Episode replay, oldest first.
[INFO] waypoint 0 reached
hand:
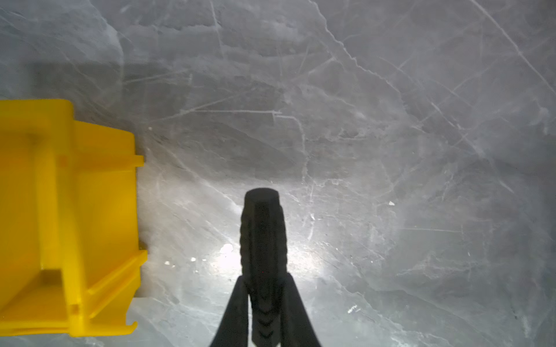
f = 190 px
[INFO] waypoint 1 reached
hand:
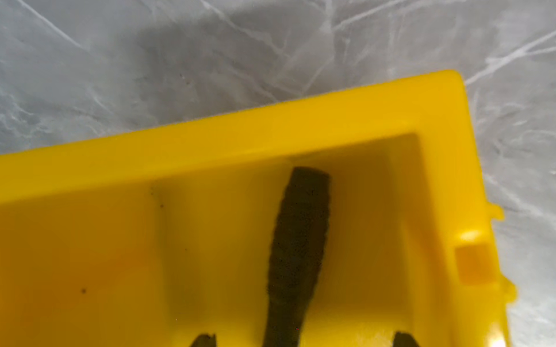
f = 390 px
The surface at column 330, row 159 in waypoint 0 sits 194 mm from the camera.
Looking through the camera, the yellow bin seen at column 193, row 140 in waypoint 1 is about 81 mm away.
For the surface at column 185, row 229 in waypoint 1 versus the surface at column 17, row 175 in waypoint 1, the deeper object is the surface at column 185, row 229 in waypoint 1.
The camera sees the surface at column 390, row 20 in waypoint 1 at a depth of 144 mm.
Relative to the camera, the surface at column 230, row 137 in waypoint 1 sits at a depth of 79 mm.
